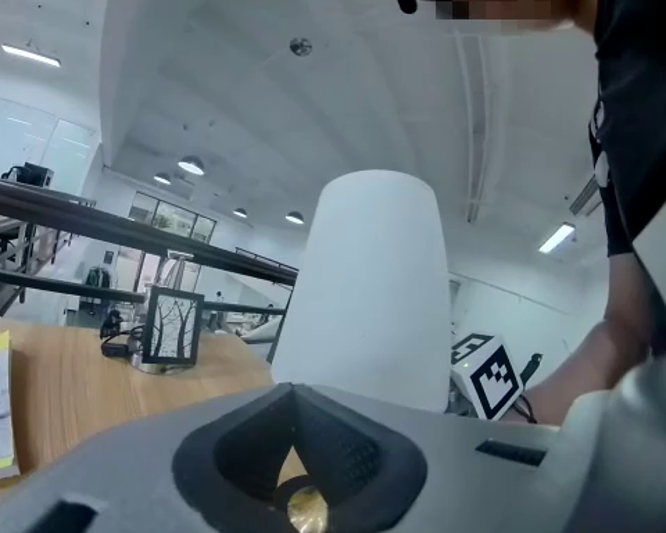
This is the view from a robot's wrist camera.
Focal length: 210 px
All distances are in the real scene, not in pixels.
- How far is pixel (139, 278) to pixel (457, 168)?
- Roughly 8.88 metres in a straight line.
- From where this photo was taken, how far away is pixel (271, 250)?
- Approximately 6.42 metres.
- Pixel (206, 374) is how far from the camera?
- Maybe 0.38 metres.
